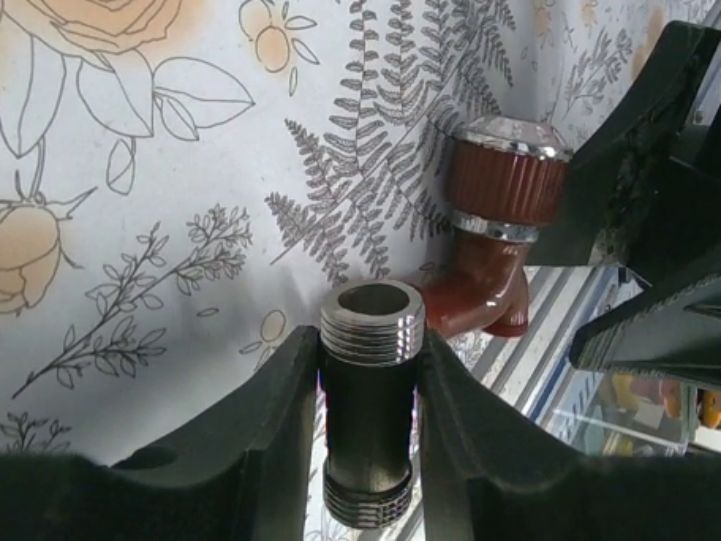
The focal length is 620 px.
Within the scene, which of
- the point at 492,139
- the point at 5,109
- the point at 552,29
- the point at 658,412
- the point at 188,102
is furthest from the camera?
the point at 658,412

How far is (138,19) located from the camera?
0.114 meters

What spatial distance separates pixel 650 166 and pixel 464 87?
0.283 ft

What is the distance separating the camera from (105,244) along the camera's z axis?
117 mm

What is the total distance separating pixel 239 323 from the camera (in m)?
0.147

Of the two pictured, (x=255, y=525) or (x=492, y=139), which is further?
(x=492, y=139)

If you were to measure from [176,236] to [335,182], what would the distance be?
5.2 centimetres

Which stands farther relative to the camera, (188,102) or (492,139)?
(492,139)

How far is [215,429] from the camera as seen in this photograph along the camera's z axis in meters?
0.086

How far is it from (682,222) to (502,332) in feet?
0.282

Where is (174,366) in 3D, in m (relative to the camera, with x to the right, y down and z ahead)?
(-0.040, 0.021, 0.134)

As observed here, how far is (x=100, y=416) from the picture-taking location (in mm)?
121

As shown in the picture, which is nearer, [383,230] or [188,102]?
[188,102]

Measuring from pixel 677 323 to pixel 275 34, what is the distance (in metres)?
0.136

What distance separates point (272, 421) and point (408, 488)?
0.060m

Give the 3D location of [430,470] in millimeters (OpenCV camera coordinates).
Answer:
(11, 32, 99)

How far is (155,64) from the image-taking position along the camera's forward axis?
119 mm

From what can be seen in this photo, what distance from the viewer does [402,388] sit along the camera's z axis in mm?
127

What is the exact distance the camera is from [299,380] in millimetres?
109

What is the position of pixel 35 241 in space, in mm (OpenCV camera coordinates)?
(-56, -5, 107)

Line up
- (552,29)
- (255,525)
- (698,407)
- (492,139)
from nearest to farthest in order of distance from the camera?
(255,525) → (492,139) → (552,29) → (698,407)

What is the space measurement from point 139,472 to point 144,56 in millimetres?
81

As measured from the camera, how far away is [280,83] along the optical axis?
145 mm
